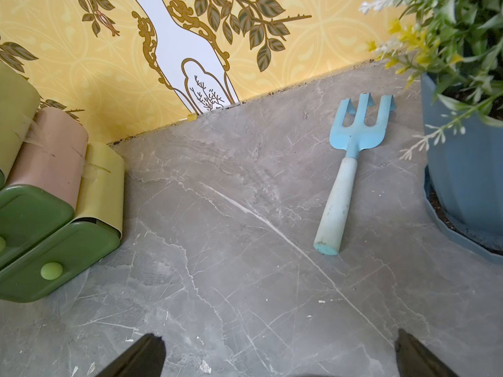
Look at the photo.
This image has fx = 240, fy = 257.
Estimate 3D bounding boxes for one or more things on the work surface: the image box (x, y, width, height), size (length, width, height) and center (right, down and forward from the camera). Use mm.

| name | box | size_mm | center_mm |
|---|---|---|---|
| blue garden hand fork | [314, 93, 82, 162] | [180, 58, 30] | [105, -13, 271] |

